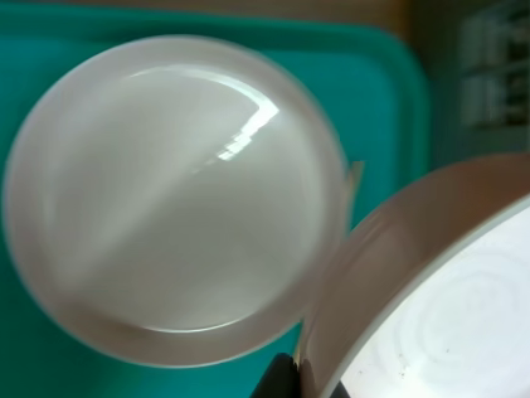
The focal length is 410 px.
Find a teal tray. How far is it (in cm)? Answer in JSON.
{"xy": [15, 392], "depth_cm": 23.5}
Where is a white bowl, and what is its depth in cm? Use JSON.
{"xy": [175, 218], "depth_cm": 24.0}
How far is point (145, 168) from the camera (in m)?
0.229
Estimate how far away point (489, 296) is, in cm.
11.1
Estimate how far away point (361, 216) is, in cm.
28.1
